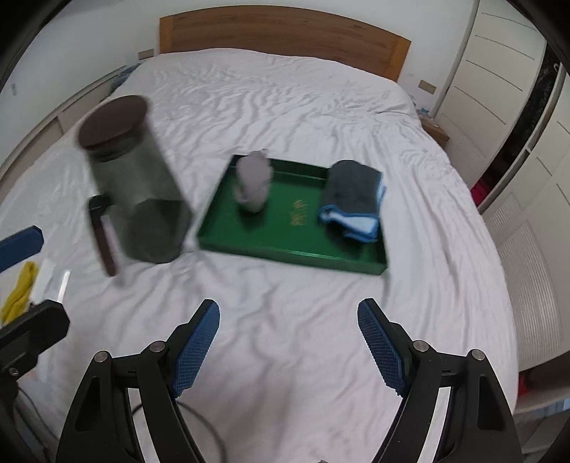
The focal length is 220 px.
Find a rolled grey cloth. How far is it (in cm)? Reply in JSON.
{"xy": [253, 185], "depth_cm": 32.1}
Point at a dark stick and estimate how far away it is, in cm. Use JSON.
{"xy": [102, 235], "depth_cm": 17.9}
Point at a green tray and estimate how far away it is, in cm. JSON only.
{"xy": [278, 235], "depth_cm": 32.8}
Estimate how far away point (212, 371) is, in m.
0.203
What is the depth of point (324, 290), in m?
0.286
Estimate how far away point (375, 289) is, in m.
0.298
